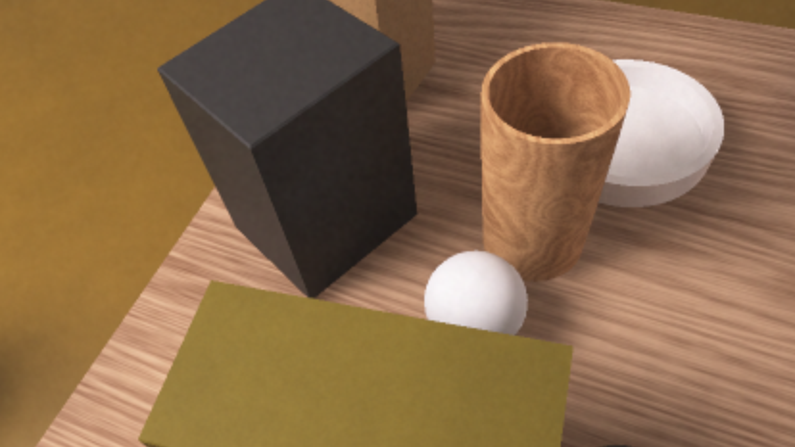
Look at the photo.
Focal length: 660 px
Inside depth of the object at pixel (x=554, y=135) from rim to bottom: 83 millimeters
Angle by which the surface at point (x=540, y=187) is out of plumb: 1 degree
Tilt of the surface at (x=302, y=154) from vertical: 0 degrees
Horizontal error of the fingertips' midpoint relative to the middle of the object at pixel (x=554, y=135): 144 millimeters
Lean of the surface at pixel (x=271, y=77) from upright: 90 degrees
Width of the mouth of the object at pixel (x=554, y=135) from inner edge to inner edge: 44 millimeters
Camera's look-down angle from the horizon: 53 degrees
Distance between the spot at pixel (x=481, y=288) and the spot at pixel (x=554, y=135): 75 millimeters
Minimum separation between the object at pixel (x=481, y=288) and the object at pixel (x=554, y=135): 8 millimeters
